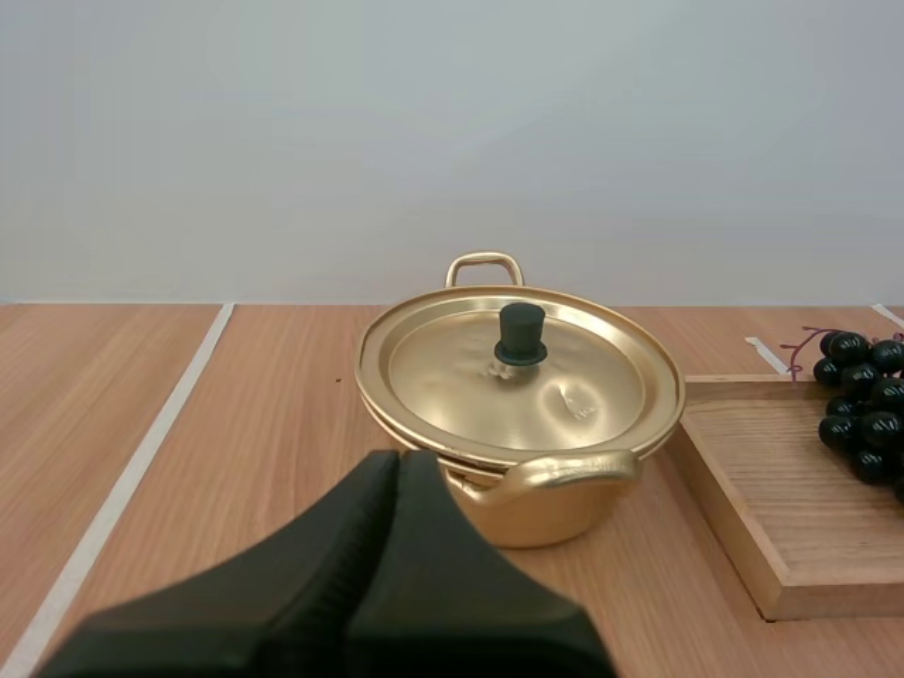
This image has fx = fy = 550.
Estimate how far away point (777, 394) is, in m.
0.372
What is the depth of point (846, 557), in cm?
26.4
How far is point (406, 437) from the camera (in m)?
0.234
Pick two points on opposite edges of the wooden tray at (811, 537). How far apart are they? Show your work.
Actual size ≈ 15.6 cm
Edge pixels: (725, 377), (864, 615)
Size in pixels = √((864 − 725)² + (615 − 377)²) = 276 px
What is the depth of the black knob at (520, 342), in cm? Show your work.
Actual size ≈ 3.2 cm
Edge pixels: (520, 302), (520, 365)
Size in pixels = 365 − 302 = 63 px
Distance = focal length × actual size ÷ size in pixels = 550 × 3.2 ÷ 63 = 27.9 cm
